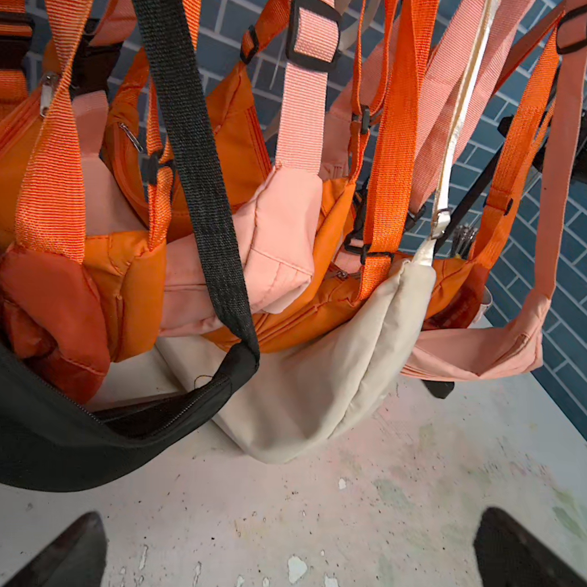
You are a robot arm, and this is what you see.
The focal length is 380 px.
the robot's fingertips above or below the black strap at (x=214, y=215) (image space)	Below.
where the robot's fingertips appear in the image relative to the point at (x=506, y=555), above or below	Above.
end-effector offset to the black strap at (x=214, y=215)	0.044m to the left; 0.029m up; 0.151m forward.
